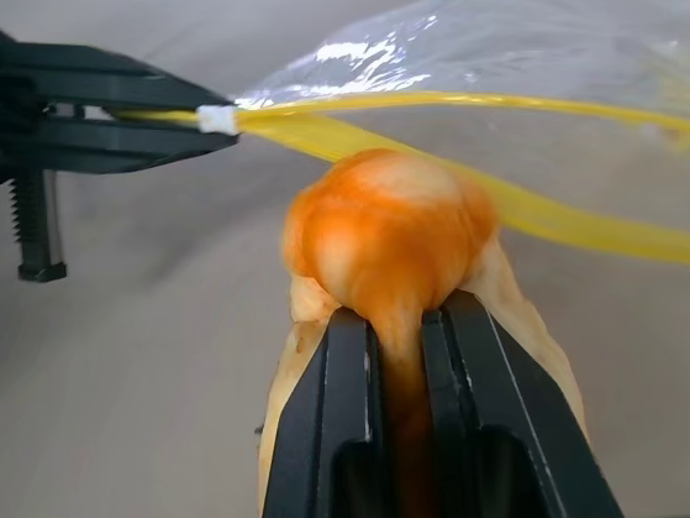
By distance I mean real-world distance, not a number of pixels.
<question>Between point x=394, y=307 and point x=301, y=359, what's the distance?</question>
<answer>It's about 18 mm.</answer>
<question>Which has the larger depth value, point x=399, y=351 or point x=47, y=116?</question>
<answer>Point x=47, y=116 is farther.</answer>
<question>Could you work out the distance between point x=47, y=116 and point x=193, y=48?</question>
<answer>About 161 mm, straight-line.</answer>
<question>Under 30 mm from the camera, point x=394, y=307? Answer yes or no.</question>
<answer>no</answer>
